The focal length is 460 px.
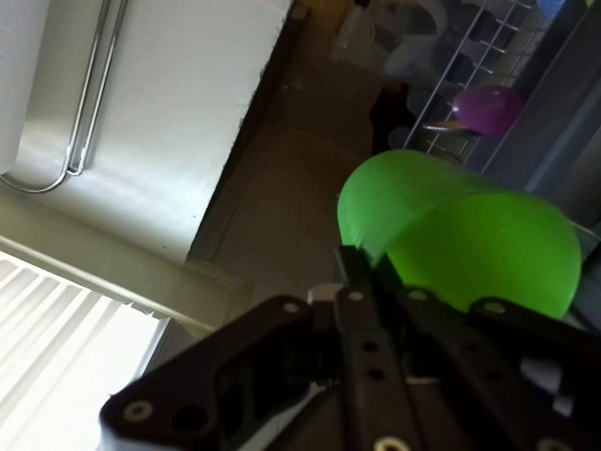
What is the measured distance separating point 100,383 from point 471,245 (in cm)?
32.5

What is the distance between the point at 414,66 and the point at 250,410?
0.83 meters

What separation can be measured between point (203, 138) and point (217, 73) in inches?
2.71

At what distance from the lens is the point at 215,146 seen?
1.591 ft

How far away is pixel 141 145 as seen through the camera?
48.5 cm

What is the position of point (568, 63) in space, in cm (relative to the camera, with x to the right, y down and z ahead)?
(17.6, -10.7, 31.5)

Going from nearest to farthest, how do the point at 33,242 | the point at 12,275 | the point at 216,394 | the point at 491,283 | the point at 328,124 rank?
the point at 216,394
the point at 491,283
the point at 12,275
the point at 33,242
the point at 328,124

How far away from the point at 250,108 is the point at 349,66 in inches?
15.75

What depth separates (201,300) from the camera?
51.9cm

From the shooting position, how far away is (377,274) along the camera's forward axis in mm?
146

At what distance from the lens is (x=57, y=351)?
0.38 m

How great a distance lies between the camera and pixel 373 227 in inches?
6.32

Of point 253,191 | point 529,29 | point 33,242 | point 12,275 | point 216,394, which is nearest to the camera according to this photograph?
point 216,394

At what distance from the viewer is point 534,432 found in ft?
0.24

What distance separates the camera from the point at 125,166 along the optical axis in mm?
497

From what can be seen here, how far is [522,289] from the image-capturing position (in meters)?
0.17

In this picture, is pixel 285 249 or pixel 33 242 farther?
pixel 285 249

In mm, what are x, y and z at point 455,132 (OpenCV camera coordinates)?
(117, -71, 358)

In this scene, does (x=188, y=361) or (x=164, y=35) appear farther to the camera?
(x=164, y=35)

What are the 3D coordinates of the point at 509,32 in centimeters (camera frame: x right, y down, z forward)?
(28.5, -26.5, 64.9)

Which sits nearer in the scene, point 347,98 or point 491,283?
point 491,283

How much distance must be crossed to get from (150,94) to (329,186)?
61.9 centimetres

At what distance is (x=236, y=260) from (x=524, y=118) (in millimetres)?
385
